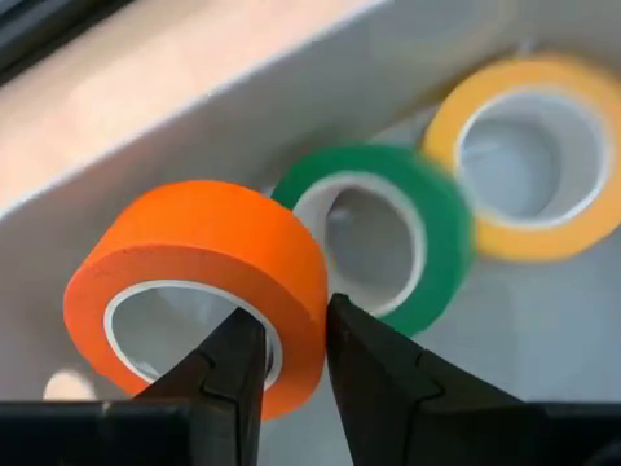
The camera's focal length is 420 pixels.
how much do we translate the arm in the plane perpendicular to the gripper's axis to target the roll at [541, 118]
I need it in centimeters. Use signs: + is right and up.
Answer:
[8.3, 4.6]
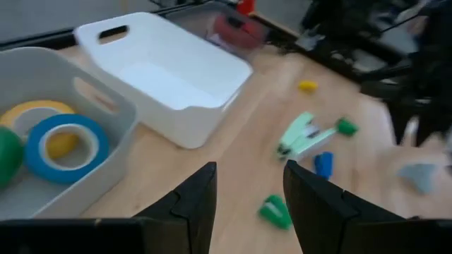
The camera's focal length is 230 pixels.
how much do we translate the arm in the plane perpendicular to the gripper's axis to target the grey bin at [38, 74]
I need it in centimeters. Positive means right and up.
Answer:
[-20.2, 3.0]
